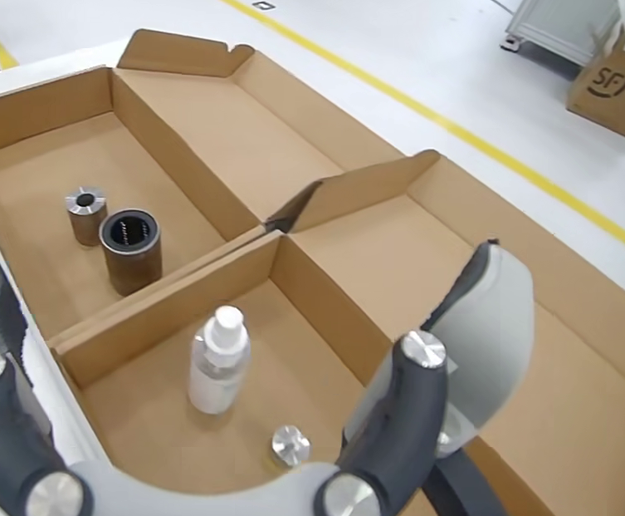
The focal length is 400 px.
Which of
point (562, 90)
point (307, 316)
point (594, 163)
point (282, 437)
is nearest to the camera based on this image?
point (282, 437)

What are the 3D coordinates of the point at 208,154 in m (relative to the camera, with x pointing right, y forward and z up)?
(-0.108, 0.396, 0.108)

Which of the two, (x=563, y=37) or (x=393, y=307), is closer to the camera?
(x=393, y=307)

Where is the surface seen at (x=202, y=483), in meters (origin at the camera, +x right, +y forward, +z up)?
(-0.080, 0.287, -0.165)

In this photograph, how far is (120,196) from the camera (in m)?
0.411

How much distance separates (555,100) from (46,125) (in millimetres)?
2391

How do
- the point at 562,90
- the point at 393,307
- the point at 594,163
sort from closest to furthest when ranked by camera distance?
the point at 393,307 < the point at 594,163 < the point at 562,90

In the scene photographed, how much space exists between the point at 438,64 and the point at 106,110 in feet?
6.722

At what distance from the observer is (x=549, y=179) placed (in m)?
1.707

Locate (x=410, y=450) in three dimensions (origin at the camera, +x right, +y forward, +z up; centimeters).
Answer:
(1.7, 7.6, -3.4)

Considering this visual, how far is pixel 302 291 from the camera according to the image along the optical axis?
1.226ft

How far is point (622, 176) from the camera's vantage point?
73.20 inches

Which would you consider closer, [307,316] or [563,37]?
[307,316]

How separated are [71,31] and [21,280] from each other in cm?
185.8

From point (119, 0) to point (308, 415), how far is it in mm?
2369

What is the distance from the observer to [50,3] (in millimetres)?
1694

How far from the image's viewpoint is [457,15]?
2618mm

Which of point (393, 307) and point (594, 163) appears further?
point (594, 163)

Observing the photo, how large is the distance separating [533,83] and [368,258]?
2319mm

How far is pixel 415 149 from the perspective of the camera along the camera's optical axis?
1623 mm

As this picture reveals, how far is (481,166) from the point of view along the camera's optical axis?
1.658 meters

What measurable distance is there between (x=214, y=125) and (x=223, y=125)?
0.014 m

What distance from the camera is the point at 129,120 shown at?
1.512 ft
